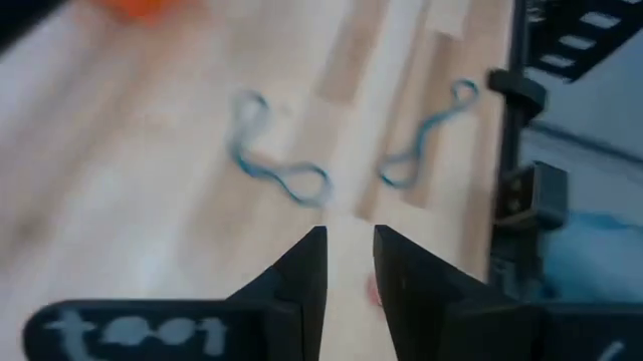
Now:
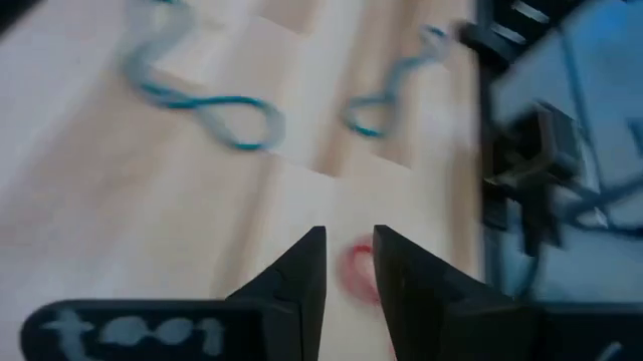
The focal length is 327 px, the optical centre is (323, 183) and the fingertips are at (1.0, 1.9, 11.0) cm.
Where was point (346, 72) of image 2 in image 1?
[383, 134]
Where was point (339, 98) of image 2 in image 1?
[376, 157]
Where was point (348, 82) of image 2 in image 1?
[384, 142]
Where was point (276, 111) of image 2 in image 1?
[328, 172]
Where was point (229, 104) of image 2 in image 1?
[295, 169]
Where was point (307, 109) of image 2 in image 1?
[351, 168]
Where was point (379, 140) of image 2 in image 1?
[406, 189]
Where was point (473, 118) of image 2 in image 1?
[494, 163]
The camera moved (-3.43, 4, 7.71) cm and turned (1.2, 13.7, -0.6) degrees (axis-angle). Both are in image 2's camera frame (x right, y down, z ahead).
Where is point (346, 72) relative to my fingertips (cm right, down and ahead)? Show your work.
Same point in image 1: (383, 134)
Lens distortion: small
With the camera's turn undone = (383, 134) rotated by (-1.2, -13.7, 0.6) degrees = (305, 142)
Parallax in y = 142 - 72 = 70 px
Pixels from centre = 142 - 183 = -41 px
Depth = (focal length * move down - pixels from centre * move ahead) / parallax = (327 * 4 - (-41) * 7.71) / 70 = (1308 - (-316.11)) / 70 = 1624.11 / 70 = 23.2 cm
Right of the camera = (x - centre x) * depth / focal length = (346 - 323) * 23.2 / 327 = 1.6 cm
Down from the camera = (y - centre y) * depth / focal length = (72 - 183) * 23.2 / 327 = -7.9 cm
From the fingertips = (right, down, depth) - fingertips = (1.6, -7.9, 23.2) - (1.0, 1.9, 11.0) = (0.6, -9.8, 12.2) cm
If I closed now, would that point be between the fingertips? no
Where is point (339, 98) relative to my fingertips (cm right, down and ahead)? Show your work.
Same point in image 1: (376, 157)
Lens distortion: small
With the camera's turn undone = (376, 157) rotated by (-1.2, -13.7, 0.6) degrees = (298, 164)
Parallax in y = 164 - 98 = 66 px
Pixels from centre = 164 - 183 = -19 px
Depth = (focal length * move down - pixels from centre * move ahead) / parallax = (327 * 4 - (-19) * 7.71) / 66 = (1308 - (-146.49)) / 66 = 1454.49 / 66 = 22.0 cm
Right of the camera = (x - centre x) * depth / focal length = (339 - 323) * 22.0 / 327 = 1.1 cm
Down from the camera = (y - centre y) * depth / focal length = (98 - 183) * 22.0 / 327 = -5.7 cm
From the fingertips = (right, down, depth) - fingertips = (1.1, -5.7, 22.0) - (1.0, 1.9, 11.0) = (0.1, -7.6, 11.0) cm
If I closed now, would that point be between the fingertips? no
